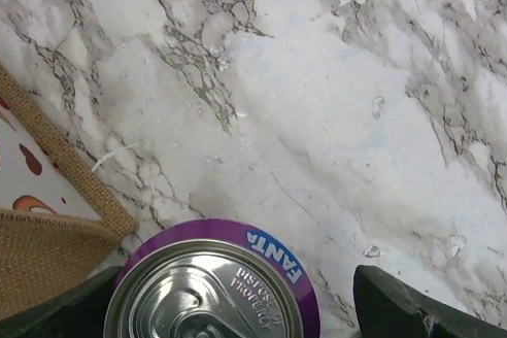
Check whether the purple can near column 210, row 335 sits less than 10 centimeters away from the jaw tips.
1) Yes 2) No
1)
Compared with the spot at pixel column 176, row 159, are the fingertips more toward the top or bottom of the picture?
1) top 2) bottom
2)
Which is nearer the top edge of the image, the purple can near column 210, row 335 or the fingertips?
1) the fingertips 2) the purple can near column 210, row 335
1)
